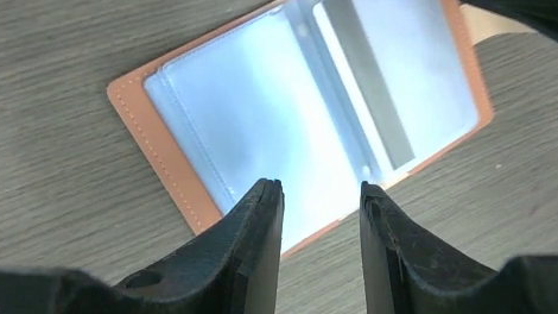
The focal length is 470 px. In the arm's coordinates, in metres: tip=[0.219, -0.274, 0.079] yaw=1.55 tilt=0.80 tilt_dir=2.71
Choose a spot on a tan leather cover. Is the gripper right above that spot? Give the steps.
Tan leather cover: at (127, 94)
Going straight down, the gripper lands at: (270, 158)
Offset right in the image ~ -0.056 m
Offset up in the image ~ 0.029 m
Image right, in the arm's axes = (cos(yaw), sin(yaw)) = (cos(1.55), sin(1.55)) = (0.021, 1.000)
Image up, in the arm's axes = (-sin(yaw), cos(yaw)) = (-1.000, 0.021)
Move = offset right * image right + offset up * image up = -0.056 * (0.021, 1.000) + 0.029 * (-1.000, 0.021) = (-0.030, -0.055) m
Target = tip + move = (0.219, -0.274) + (-0.030, -0.055) = (0.189, -0.329) m
Distance to move = sqrt((-0.030)**2 + (-0.055)**2) = 0.063 m
Lined up (within 0.02 m)? 0.063 >= 0.02, so no
